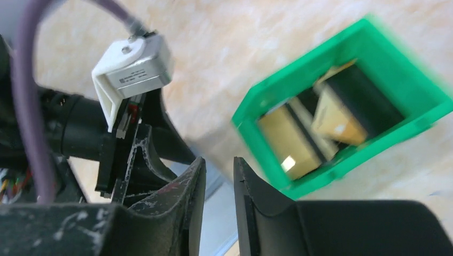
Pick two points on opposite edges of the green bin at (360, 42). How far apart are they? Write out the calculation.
Physical size: about 18.4 cm
Edge pixels: (256, 159), (414, 61)
Apparent size = sqrt((414 - 256)^2 + (159 - 61)^2) = 186 px
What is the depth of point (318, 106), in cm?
28.6
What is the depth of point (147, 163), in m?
0.199
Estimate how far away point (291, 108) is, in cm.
30.4
